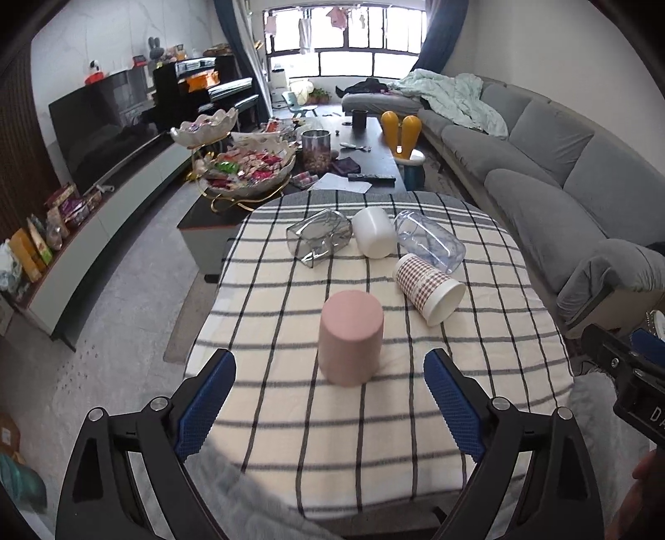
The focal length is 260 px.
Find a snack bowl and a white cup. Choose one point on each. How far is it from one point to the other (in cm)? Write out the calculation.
Snack bowl: at (249, 172), depth ≈ 66.4 cm
White cup: at (374, 237), depth ≈ 38.8 cm
Difference in the image plane ≈ 38.9 cm
Depth difference = 66.4 − 38.8 = 27.6 cm
Total distance = √(difference in the image plane² + depth difference²) = √(38.9² + 27.6²) = 47.7 cm
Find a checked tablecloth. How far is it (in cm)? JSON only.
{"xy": [291, 416], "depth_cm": 26.5}
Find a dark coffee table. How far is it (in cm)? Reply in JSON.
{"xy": [378, 162], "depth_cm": 90.0}
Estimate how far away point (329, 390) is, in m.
0.286
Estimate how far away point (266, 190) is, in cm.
64.0
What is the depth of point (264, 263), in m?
0.423
